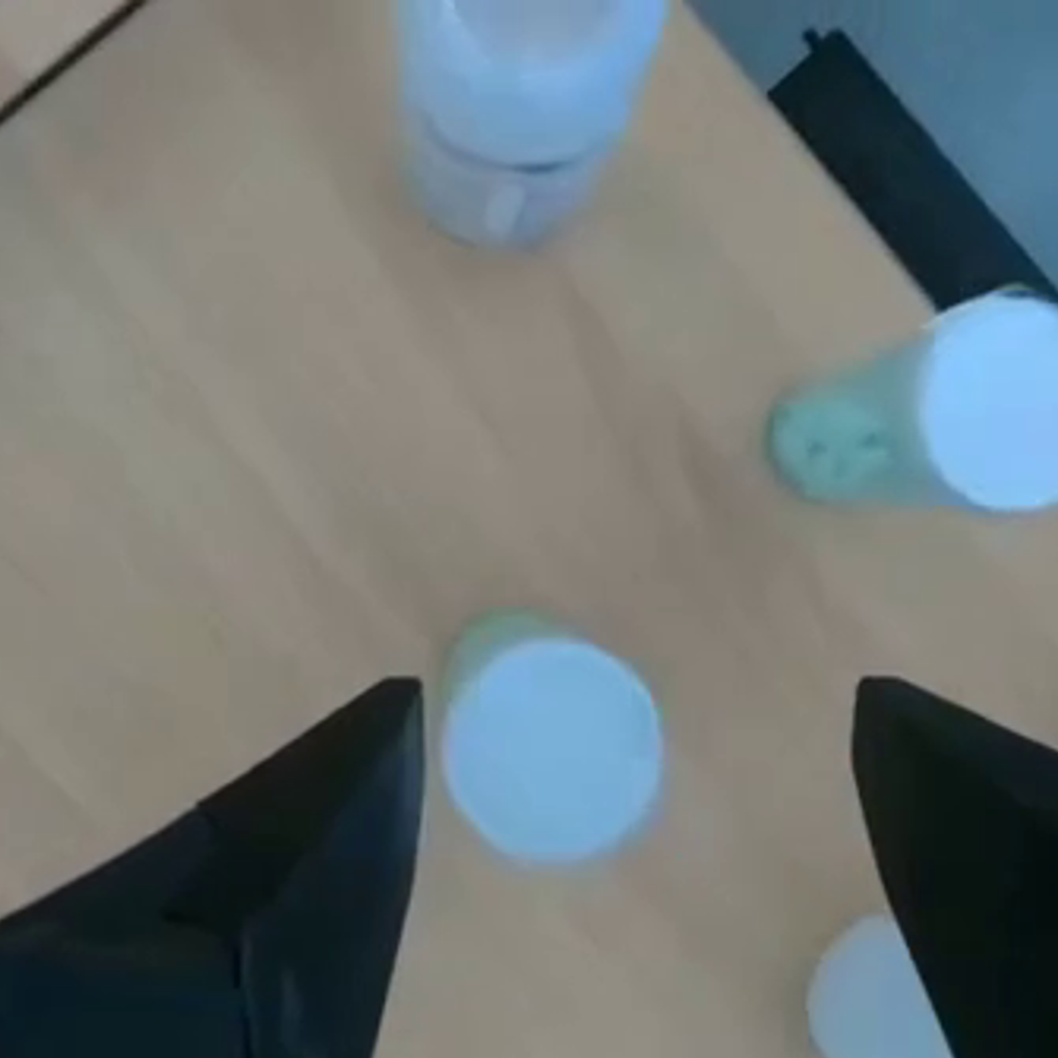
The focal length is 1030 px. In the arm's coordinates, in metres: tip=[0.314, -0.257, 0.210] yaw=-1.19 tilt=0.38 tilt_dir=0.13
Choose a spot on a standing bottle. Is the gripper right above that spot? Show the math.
Standing bottle: pixel (551, 746)
Spot straight below the gripper: (608, 723)
Offset right in the image ≈ -0.007 m
Offset up in the image ≈ -0.003 m
Image right, in the arm's axes = (cos(yaw), sin(yaw)) = (cos(-1.19), sin(-1.19)) = (0.372, -0.928)
Image up, in the arm's axes = (-sin(yaw), cos(yaw)) = (0.928, 0.372)
Move = offset right · image right + offset up · image up = -0.007 · (0.372, -0.928) + (-0.003) · (0.928, 0.372) = (-0.005, 0.005) m
Goal = tip + move = (0.314, -0.257) + (-0.005, 0.005) = (0.309, -0.252) m
Distance to move = √((-0.005)² + 0.005²) = 0.007 m
Lined up (within 0.02 m)? 0.007 < 0.02, so yes
